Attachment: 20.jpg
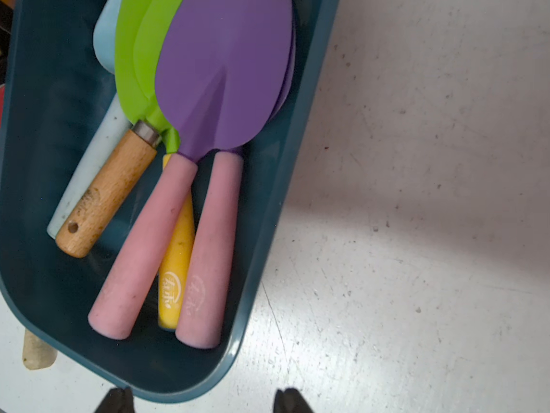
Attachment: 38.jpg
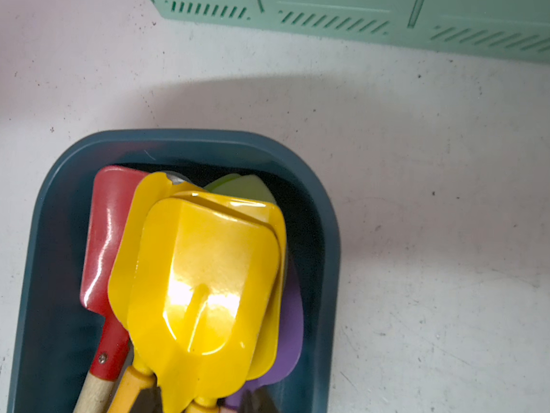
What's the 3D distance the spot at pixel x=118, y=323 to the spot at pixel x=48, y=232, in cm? 7 cm
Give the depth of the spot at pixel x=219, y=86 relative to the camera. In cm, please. 22 cm
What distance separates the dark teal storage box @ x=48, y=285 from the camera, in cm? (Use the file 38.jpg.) 17 cm
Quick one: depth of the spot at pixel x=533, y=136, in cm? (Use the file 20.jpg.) 18 cm
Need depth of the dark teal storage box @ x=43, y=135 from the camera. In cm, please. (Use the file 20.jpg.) 18 cm
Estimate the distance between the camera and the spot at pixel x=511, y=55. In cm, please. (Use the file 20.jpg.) 18 cm
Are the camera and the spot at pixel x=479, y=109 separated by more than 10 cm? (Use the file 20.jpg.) yes
